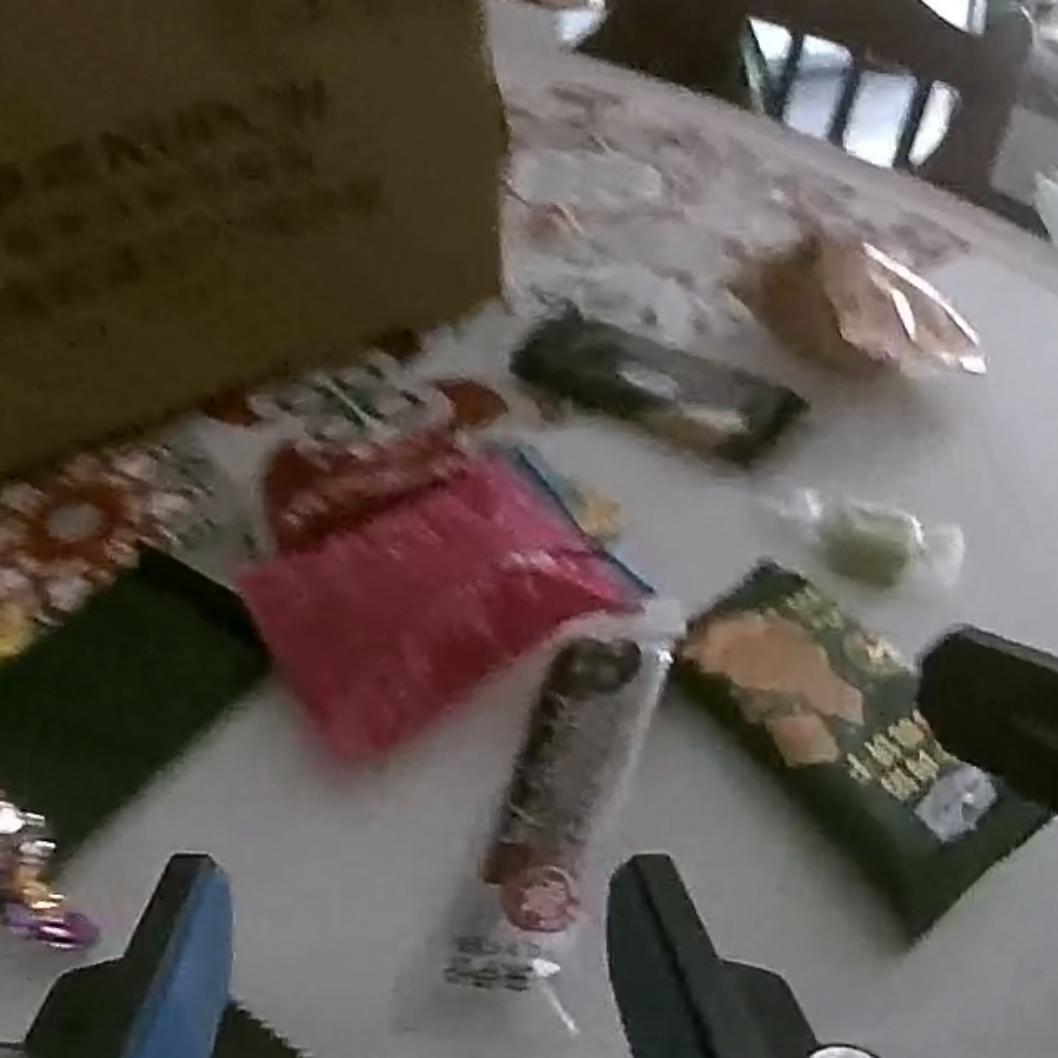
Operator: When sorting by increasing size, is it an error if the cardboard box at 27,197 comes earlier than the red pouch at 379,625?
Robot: Yes
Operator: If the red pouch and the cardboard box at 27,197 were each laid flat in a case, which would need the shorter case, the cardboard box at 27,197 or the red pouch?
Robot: The red pouch
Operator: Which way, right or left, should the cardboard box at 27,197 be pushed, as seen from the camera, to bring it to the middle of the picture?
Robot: Right
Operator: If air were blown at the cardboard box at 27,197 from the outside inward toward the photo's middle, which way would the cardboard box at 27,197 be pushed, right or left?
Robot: Right
